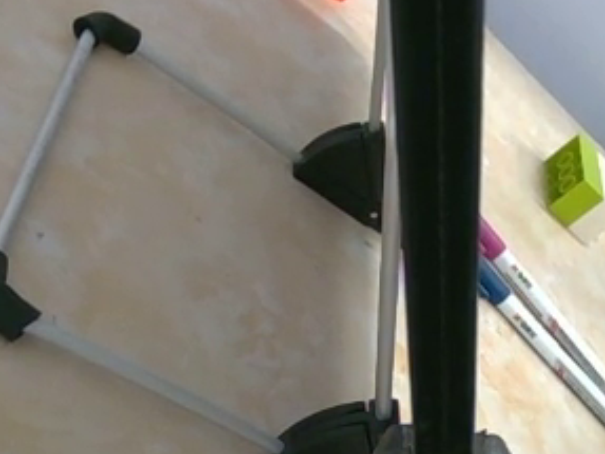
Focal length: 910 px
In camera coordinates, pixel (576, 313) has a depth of 509mm.
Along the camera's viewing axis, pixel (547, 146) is 660mm out.
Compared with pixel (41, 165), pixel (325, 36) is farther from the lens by 202mm.
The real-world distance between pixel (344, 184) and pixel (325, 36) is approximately 133mm.
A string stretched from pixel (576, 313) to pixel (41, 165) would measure 325mm.
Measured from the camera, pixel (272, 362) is 308mm away.
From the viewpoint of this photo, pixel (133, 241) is 300mm away.
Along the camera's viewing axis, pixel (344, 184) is 393mm out.
